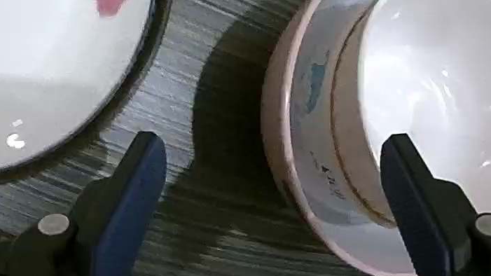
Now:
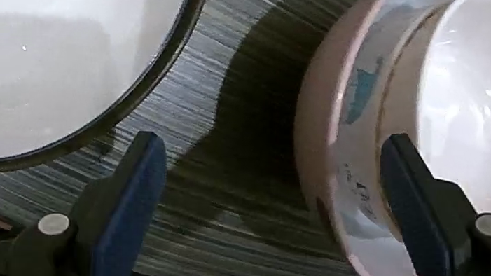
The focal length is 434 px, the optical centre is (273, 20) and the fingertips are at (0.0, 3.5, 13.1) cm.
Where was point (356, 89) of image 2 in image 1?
[311, 82]
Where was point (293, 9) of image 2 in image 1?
[254, 20]
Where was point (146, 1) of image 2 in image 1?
[117, 22]
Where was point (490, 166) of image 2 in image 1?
[459, 146]
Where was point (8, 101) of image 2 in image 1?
[3, 122]
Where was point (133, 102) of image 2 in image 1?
[114, 113]
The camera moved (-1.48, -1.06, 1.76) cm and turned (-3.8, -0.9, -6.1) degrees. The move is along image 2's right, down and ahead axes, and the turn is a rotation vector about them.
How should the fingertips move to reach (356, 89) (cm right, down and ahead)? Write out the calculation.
In image 1: (311, 82)
Lens distortion: small
Without the rotation = (311, 82) rotated by (3.8, 0.9, 6.1) degrees = (312, 57)
Parallax in x = 312 − 356 = -44 px
Pixels from centre = 312 − 273 = 39 px
Depth = (focal length × move right − pixels from centre × move ahead) ÷ parallax = (434 × (-1.48) − 39 × 1.76) ÷ (-44) = (-642.32 − 68.64) ÷ (-44) = -710.96 ÷ (-44) = 16.2 cm
Right of the camera = (x − centre x) × depth ÷ focal length = (356 − 273) × 16.2 ÷ 434 = 3.1 cm
Down from the camera = (y − centre y) × depth ÷ focal length = (89 − 20) × 16.2 ÷ 434 = 2.6 cm
From the fingertips = (right, down, depth) − fingertips = (3.1, 2.6, 16.2) − (0.0, 3.5, 13.1) = (3.1, -0.9, 3.1) cm
Between the fingers? no
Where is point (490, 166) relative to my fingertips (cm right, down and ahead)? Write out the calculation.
In image 1: (459, 146)
Lens distortion: too large to triangulate
Depth ≈ 19.7 cm
Right of the camera ≈ 11.4 cm
Down from the camera ≈ 7.6 cm
From the fingertips = (right, down, depth) − fingertips = (11.4, 7.6, 19.7) − (0.0, 3.5, 13.1) = (11.4, 4.1, 6.6) cm
Between the fingers? no
